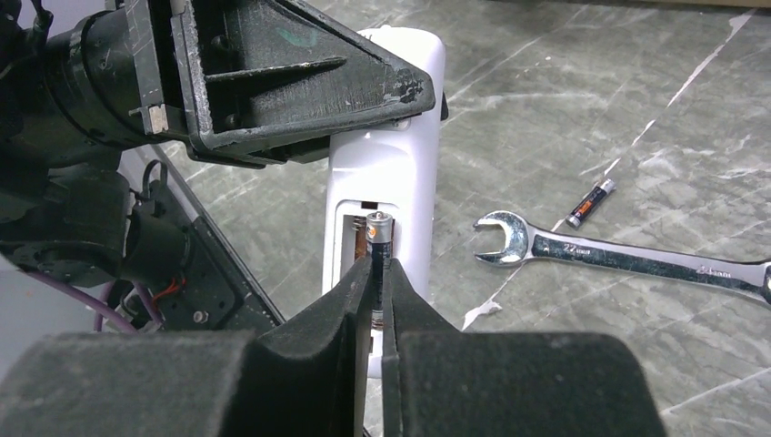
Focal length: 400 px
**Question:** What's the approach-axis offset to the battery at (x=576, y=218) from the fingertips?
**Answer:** I'd say 0.10 m.

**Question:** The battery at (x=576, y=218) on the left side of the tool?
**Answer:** Nope.

